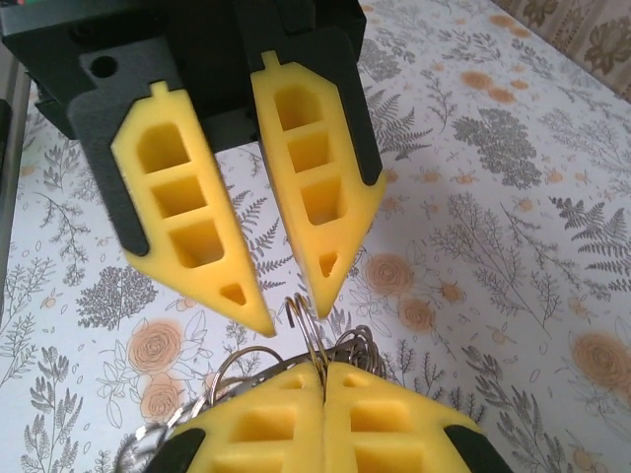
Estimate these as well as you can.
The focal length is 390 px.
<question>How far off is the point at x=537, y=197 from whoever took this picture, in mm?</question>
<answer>around 383 millimetres</answer>
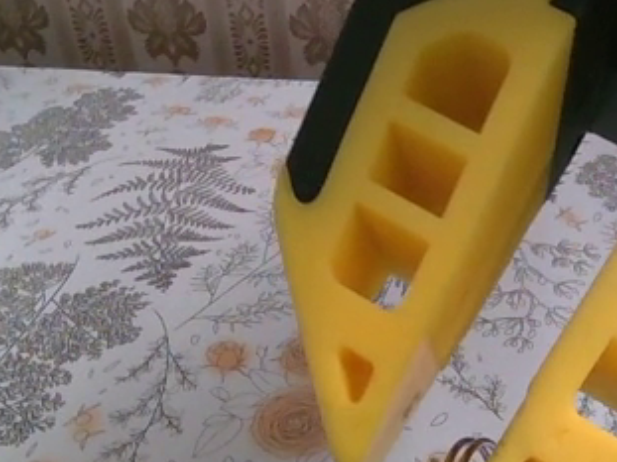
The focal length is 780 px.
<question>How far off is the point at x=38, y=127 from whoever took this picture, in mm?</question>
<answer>around 590 millimetres</answer>
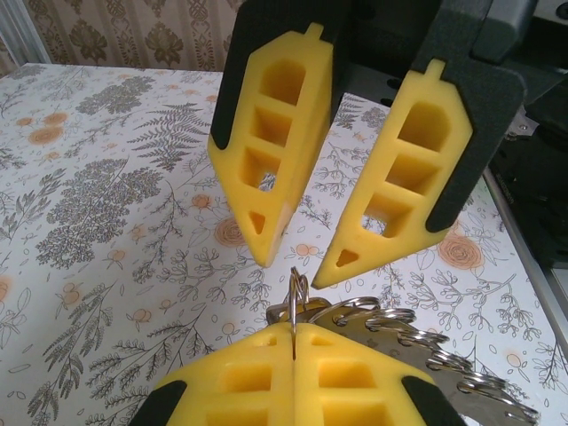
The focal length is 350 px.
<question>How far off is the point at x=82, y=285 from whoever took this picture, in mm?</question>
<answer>around 280 millimetres</answer>
